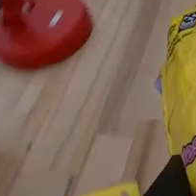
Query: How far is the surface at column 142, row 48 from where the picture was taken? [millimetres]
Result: 413mm
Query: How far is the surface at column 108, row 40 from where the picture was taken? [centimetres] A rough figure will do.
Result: 44cm
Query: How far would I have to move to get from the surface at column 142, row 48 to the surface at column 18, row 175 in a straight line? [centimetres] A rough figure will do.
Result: 22cm
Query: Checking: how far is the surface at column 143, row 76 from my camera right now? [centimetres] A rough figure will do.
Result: 38cm
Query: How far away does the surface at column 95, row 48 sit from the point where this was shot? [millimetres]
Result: 439mm
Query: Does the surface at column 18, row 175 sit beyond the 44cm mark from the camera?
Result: no
